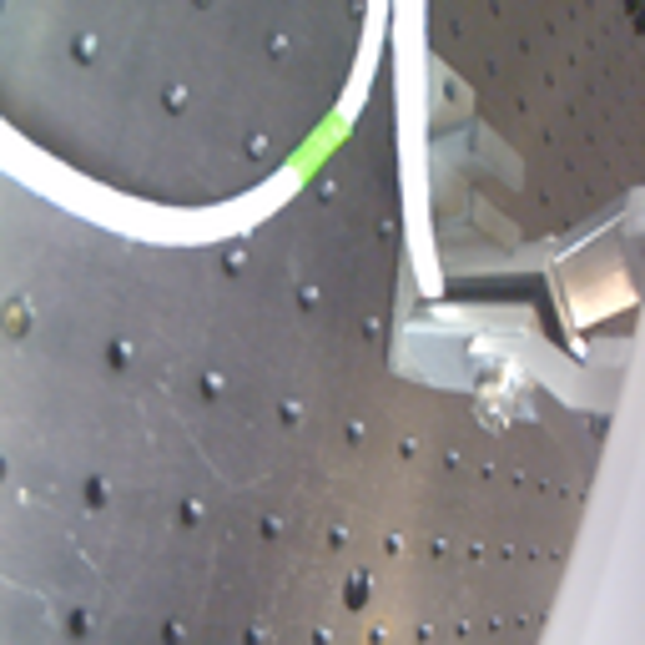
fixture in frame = true
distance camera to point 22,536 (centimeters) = 10
